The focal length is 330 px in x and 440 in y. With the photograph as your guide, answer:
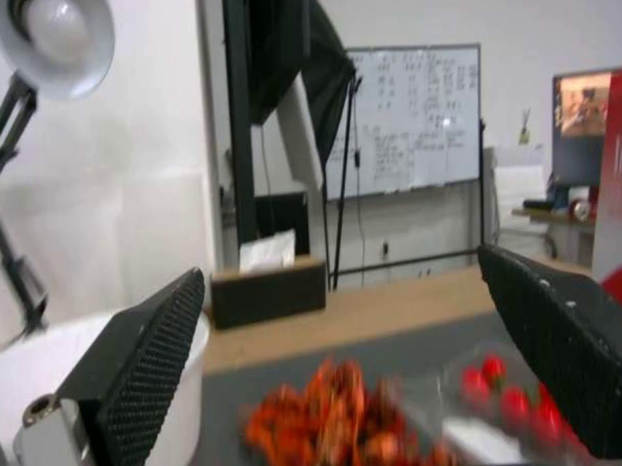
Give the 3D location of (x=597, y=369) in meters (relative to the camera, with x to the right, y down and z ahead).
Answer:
(0.062, 0.022, 0.071)

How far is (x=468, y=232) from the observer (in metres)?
3.25

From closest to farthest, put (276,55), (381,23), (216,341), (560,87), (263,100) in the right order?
(216,341), (276,55), (263,100), (560,87), (381,23)

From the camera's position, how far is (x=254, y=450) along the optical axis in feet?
1.11

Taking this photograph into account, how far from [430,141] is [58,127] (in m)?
2.71

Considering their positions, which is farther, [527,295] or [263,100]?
[263,100]

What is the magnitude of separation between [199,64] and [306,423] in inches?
22.74

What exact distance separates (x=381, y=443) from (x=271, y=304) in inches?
15.08

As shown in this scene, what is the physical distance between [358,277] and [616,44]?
306.2 centimetres

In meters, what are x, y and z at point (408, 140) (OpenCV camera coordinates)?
(0.821, -0.583, 2.779)

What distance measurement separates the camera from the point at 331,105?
4.443 ft

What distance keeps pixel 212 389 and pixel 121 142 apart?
17.04 inches

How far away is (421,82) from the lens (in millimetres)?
2765

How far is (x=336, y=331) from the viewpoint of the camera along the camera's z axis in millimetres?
597

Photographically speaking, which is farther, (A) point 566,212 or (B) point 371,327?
(A) point 566,212

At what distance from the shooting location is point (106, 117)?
0.64 metres

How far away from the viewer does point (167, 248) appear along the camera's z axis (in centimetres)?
64.7

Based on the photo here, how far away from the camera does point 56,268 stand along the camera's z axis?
25.37 inches

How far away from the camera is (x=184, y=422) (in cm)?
30.1

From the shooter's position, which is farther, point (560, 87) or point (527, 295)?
point (560, 87)

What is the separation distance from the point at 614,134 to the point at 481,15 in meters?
2.98

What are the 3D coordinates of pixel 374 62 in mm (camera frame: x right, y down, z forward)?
(511, -1032, 2657)

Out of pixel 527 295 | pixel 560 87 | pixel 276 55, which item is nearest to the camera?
pixel 527 295
